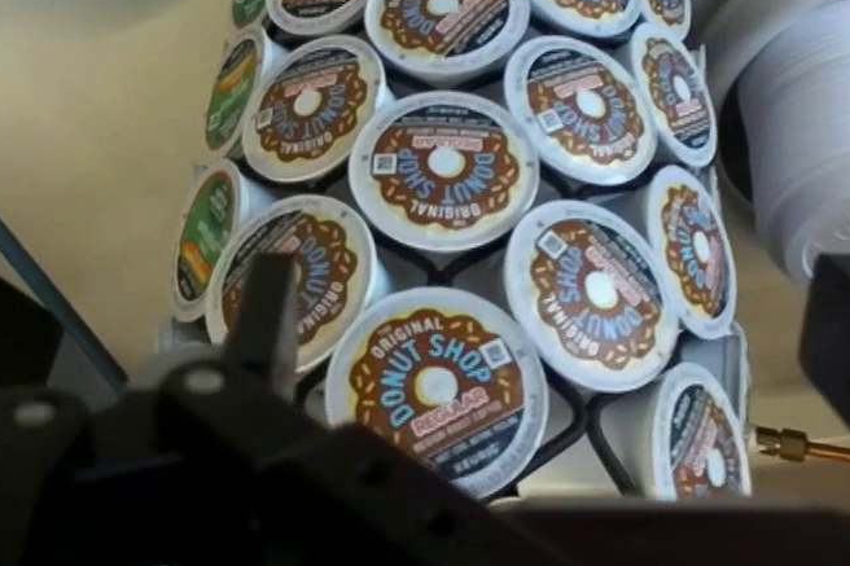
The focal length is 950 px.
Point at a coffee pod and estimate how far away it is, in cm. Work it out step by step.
Pixel: (437, 373)
Endpoints: (348, 332), (543, 430)
Span in pixels = sqrt((543 - 348)^2 + (430 - 332)^2) = 218 px
Real span ≈ 5.0 cm
Distance from the camera = focal length * real span / span in pixels = 950 * 5.0 / 218 = 21.8 cm
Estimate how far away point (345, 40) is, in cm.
29.1
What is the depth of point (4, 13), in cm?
46.1
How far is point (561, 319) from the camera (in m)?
0.232
